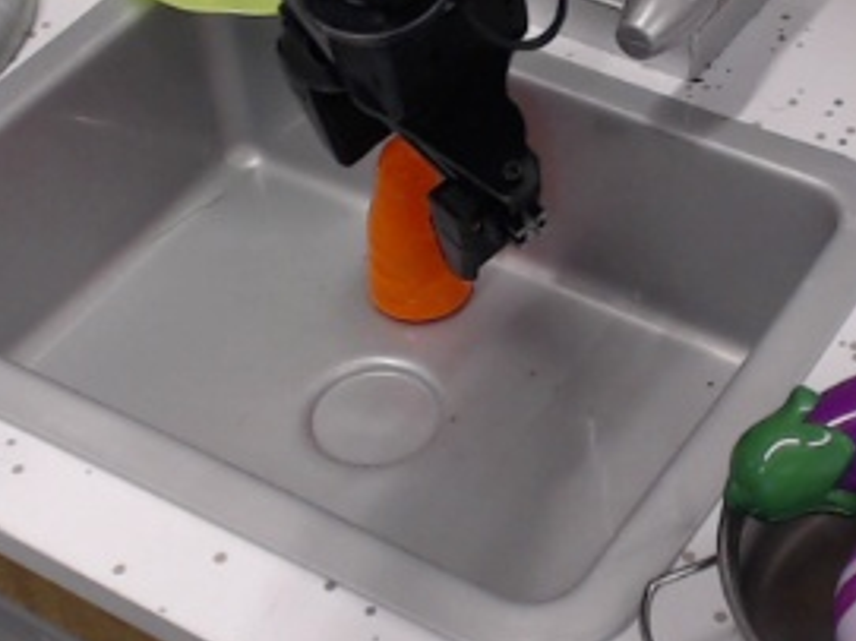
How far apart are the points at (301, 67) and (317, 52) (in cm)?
0.6
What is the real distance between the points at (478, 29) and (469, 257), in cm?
6.6
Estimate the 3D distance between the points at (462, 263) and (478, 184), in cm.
4.1
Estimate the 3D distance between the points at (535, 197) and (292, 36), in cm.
8.0
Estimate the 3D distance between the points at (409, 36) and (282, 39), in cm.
7.9
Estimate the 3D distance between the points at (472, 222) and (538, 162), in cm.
2.4
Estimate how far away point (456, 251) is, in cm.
52.5
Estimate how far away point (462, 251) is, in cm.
51.7
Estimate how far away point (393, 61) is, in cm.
46.9
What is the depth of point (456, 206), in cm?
49.8
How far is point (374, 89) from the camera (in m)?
0.487
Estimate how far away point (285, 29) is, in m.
0.522
